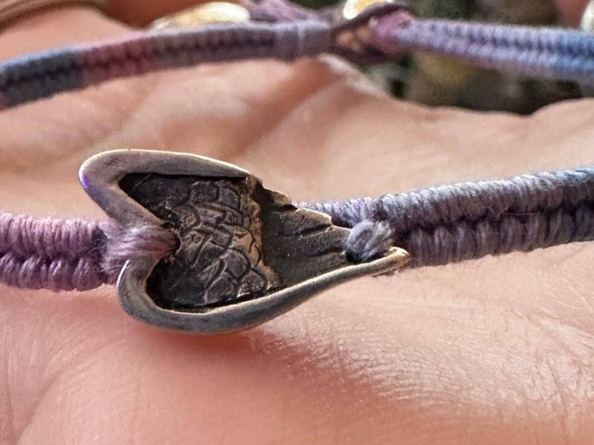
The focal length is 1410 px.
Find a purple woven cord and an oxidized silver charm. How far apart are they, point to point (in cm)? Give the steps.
Purple woven cord: pixel (367, 221), depth ~ 10.5 cm
Oxidized silver charm: pixel (220, 243), depth ~ 10.4 cm
Offset across the image ~ 1.1 cm
Depth offset = 10.5 - 10.4 = 0.1 cm
Distance = sqrt(offset across the image**2 + depth offset**2) = sqrt(1.1**2 + 0.1**2) = 1.1 cm
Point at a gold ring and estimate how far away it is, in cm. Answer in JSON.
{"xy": [22, 9], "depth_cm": 16.1}
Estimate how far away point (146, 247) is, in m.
0.103
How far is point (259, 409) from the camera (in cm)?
10.2
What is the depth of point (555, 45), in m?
0.145
